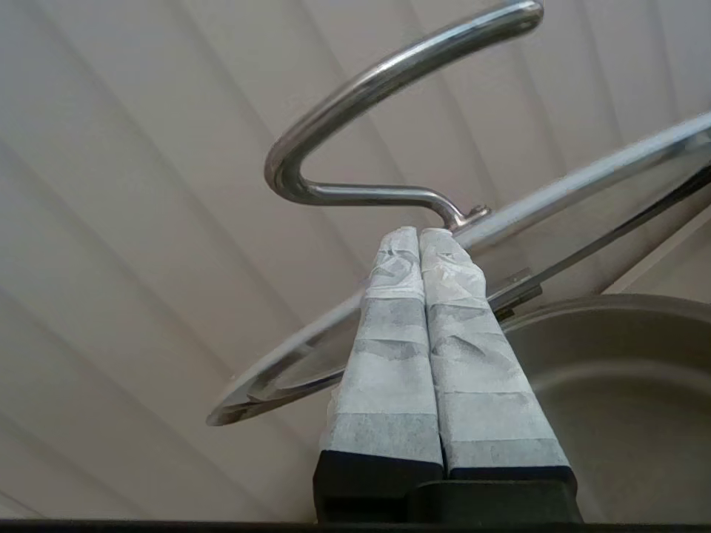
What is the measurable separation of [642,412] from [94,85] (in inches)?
19.21

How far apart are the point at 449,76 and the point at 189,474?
437mm

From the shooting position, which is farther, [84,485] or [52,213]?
[84,485]

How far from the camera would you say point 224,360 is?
0.44m

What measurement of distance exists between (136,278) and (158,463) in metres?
0.18

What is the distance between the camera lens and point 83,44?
330 mm

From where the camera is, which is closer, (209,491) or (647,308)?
(647,308)

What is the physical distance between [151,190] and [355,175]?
0.16 m

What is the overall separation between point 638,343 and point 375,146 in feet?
0.90

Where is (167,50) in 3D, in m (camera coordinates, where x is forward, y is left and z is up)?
(0.345, 0.131, 0.151)

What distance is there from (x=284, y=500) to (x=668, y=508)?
0.36 metres

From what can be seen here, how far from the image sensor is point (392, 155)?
0.42 m

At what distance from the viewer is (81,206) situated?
1.186 feet

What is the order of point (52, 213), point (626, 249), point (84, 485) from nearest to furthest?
point (52, 213) → point (84, 485) → point (626, 249)

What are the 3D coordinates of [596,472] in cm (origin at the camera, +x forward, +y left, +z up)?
(40.2, -20.8, -17.8)

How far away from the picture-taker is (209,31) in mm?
349

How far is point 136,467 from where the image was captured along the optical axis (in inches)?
17.56

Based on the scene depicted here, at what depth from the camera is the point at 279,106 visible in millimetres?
380

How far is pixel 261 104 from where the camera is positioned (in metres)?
0.38

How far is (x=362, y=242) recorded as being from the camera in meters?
0.44

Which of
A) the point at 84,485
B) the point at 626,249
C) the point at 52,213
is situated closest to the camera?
the point at 52,213

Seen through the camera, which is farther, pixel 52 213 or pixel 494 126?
pixel 494 126

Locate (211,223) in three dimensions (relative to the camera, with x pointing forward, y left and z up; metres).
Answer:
(0.394, 0.114, 0.035)
